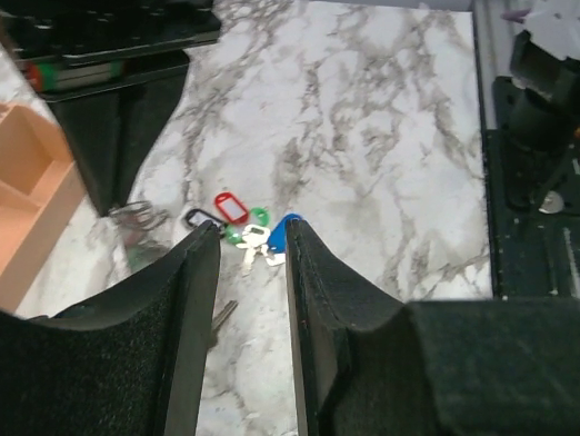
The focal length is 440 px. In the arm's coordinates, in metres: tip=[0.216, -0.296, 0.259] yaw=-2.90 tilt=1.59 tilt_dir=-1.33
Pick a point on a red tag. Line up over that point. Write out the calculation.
Red tag: pixel (236, 212)
Going straight down, the gripper lands at: (285, 405)
Offset right in the image ≈ -0.044 m
Offset up in the image ≈ 0.175 m
Image right, in the arm's axes = (cos(yaw), sin(yaw)) = (cos(-2.90), sin(-2.90)) = (-0.971, -0.239)
Image up, in the arm's axes = (-sin(yaw), cos(yaw)) = (0.239, -0.971)
Move = offset right × image right + offset up × image up = -0.044 × (-0.971, -0.239) + 0.175 × (0.239, -0.971) = (0.085, -0.159) m
New position = tip + move = (0.216, -0.296) + (0.085, -0.159) = (0.301, -0.455) m
Length of the move = √(0.085² + (-0.159)²) = 0.180 m
Lined up already (within 0.02 m)? 0.180 ≥ 0.02, so no
